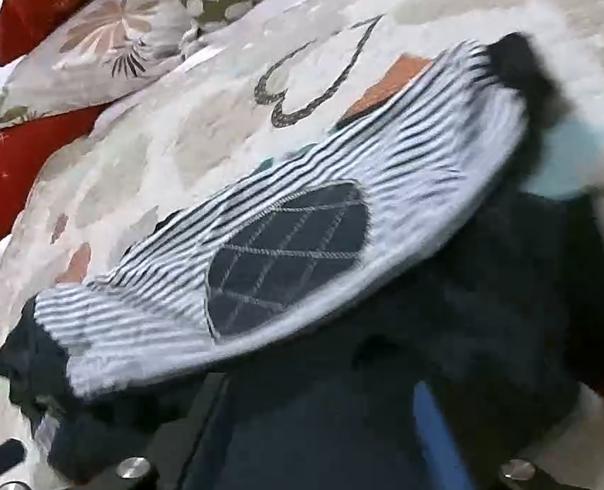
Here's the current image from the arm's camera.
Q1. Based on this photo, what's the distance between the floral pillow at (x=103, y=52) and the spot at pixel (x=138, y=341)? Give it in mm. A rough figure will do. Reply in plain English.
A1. Approximately 559 mm.

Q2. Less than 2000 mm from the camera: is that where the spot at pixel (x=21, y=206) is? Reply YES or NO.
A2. YES.

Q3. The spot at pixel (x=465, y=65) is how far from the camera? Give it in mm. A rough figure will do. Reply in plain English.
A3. Depth: 186 mm.

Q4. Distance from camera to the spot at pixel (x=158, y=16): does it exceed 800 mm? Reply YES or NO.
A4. NO.

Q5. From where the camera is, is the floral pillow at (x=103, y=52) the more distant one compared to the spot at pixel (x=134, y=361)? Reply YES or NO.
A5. YES.

